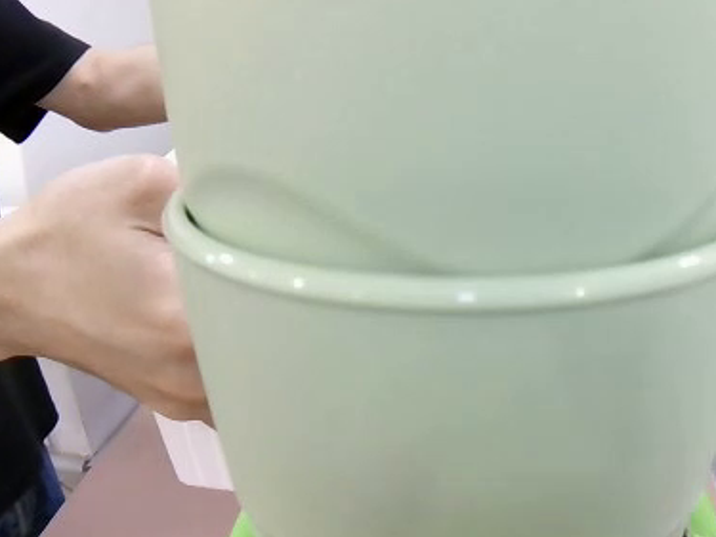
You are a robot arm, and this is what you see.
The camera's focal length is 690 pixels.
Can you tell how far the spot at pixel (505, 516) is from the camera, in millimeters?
69 mm
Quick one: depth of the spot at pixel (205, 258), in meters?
0.069 m
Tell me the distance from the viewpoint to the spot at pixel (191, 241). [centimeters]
7.1 cm
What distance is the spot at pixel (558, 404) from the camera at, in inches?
2.5 in
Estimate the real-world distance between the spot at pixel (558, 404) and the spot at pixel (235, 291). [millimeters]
33 mm
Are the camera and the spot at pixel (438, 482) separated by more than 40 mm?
Yes
